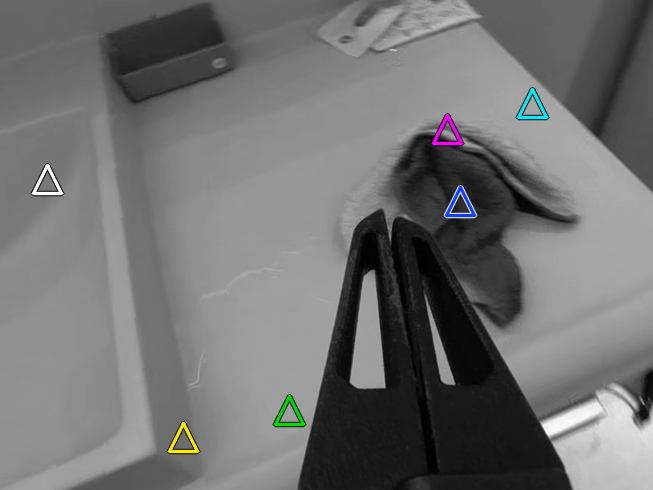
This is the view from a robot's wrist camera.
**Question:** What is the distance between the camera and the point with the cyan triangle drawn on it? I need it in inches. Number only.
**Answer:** 17.8

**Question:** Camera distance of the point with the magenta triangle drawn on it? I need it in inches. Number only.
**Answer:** 14.7

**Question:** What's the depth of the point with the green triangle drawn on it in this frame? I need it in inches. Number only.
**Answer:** 12.8

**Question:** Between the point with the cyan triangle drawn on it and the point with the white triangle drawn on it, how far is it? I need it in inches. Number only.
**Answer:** 18.3

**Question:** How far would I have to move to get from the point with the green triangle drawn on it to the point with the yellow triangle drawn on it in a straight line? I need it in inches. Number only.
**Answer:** 2.6

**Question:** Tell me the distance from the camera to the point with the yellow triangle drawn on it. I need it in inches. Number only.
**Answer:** 12.2

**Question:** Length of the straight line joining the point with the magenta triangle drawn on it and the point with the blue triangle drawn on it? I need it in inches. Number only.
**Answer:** 2.3

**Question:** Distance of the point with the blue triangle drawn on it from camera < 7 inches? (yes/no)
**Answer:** No.

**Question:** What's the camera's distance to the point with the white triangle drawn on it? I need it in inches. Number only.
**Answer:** 19.7

